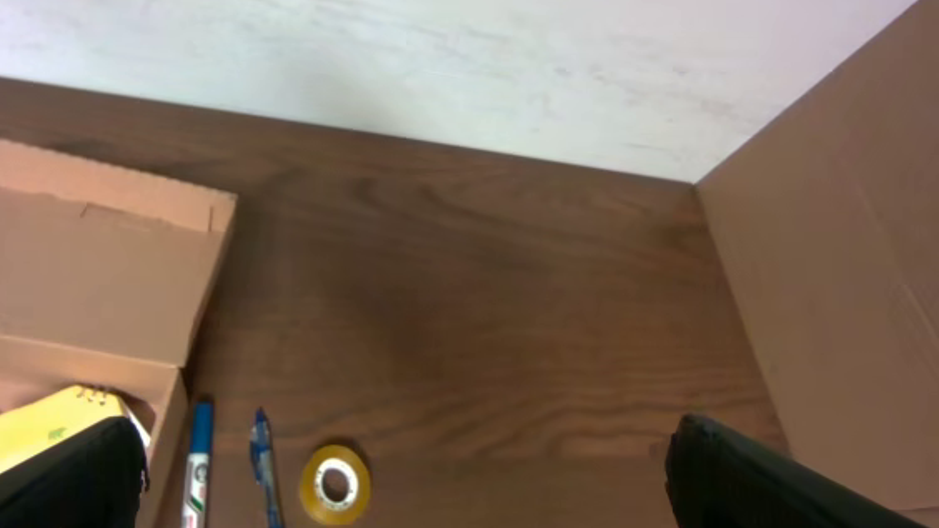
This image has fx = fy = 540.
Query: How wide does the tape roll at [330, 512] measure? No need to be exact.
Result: Close to 5 cm.
